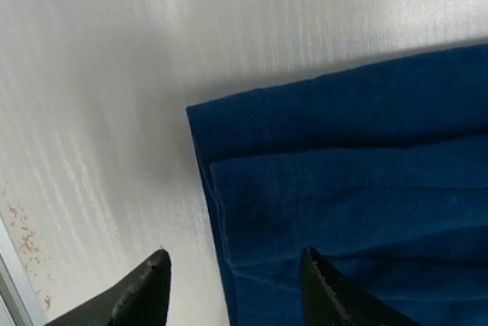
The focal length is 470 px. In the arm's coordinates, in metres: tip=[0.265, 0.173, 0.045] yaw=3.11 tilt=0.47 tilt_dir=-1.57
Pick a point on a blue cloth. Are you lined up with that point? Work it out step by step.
Blue cloth: pixel (450, 173)
Spot straight below the gripper: (232, 233)
Offset right in the picture ≈ 0.074 m
Offset up in the picture ≈ 0.020 m
Picture right, in the arm's axes = (cos(yaw), sin(yaw)) = (cos(3.11), sin(3.11)) = (-1.000, 0.032)
Picture up, in the arm's axes = (-sin(yaw), cos(yaw)) = (-0.032, -1.000)
Move = offset right × picture right + offset up × picture up = 0.074 × (-1.000, 0.032) + 0.020 × (-0.032, -1.000) = (-0.075, -0.018) m
New position = tip + move = (0.265, 0.173) + (-0.075, -0.018) = (0.190, 0.155) m
Distance to move = √((-0.075)² + (-0.018)²) = 0.077 m
Lined up (within 0.02 m)? 0.077 ≥ 0.02, so no
